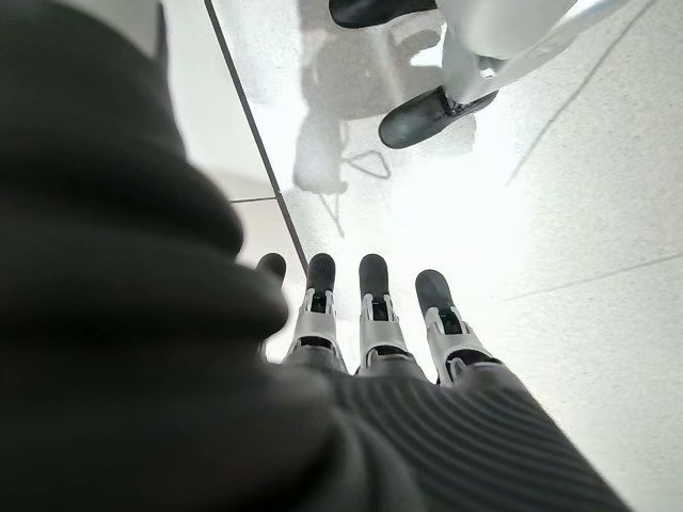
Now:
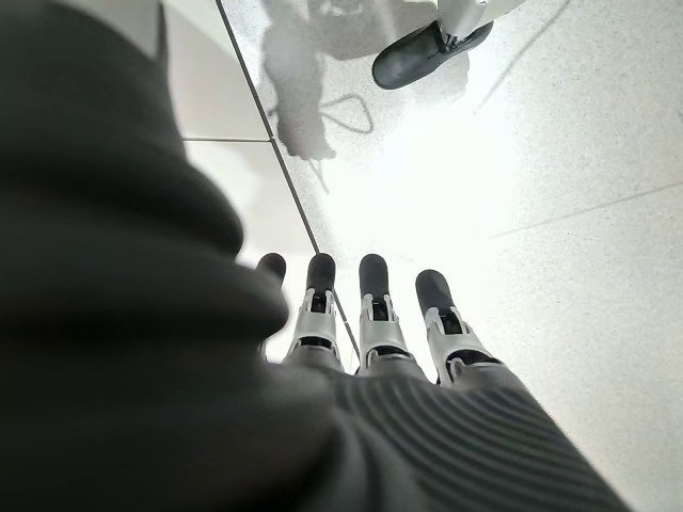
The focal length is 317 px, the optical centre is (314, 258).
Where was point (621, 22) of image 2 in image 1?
[632, 86]
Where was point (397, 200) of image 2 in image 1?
[405, 256]
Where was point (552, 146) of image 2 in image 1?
[566, 207]
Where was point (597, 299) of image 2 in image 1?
[627, 370]
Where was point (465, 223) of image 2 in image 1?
[478, 283]
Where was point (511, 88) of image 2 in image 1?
[520, 148]
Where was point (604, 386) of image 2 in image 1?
[639, 470]
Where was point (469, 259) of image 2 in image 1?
[483, 322]
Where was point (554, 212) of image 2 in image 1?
[573, 275]
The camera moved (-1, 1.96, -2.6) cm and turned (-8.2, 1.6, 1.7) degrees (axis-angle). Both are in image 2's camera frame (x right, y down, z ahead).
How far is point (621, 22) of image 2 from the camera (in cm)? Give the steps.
In image 1: (632, 86)
Lens distortion: too large to triangulate
Estimated depth: about 43.4 cm
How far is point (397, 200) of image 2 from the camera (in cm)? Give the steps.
In image 1: (405, 256)
Lens distortion: small
Without the rotation = (405, 256) rotated by (8.2, -1.6, -1.7) degrees = (396, 208)
Parallax in y = 208 - 200 = 8 px, too small to triangulate
Estimated depth: about 57.4 cm
